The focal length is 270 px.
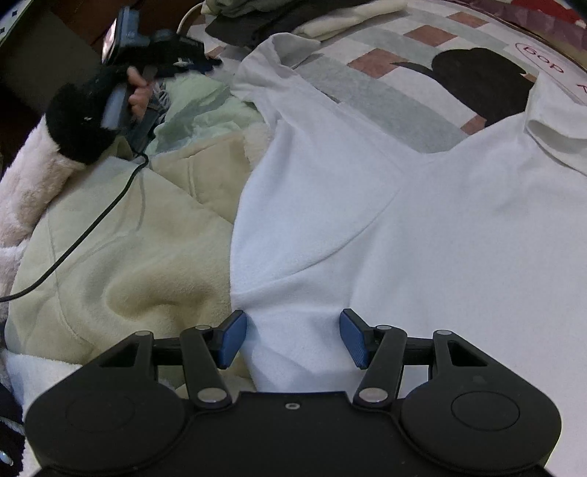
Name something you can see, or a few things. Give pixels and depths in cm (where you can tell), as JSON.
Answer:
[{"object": "white shirt", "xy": [421, 228]}, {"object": "cream fleece", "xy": [128, 257]}, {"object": "checked blanket", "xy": [371, 91], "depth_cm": 30.2}]

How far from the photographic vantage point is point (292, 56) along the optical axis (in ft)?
1.242

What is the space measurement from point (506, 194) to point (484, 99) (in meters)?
0.145

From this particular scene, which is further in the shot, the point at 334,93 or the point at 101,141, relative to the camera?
the point at 334,93

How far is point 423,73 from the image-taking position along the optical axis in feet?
0.923

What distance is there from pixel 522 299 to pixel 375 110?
0.262 metres

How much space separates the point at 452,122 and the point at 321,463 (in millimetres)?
330

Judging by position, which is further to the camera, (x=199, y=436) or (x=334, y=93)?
(x=334, y=93)

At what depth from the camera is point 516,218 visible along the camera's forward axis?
0.612 ft

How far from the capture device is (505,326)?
16.4cm

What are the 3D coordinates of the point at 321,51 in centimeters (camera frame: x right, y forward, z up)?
(5.1, 37.5, 35.5)

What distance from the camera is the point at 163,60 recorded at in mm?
267

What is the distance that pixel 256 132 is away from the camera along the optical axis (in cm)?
27.1

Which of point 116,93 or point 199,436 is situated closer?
point 199,436

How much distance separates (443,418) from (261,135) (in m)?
0.281

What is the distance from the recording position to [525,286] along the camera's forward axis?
0.553 feet

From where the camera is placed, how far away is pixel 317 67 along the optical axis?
36.0cm

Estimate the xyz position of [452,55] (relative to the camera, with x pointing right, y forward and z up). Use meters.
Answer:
(0.240, 0.273, 0.299)
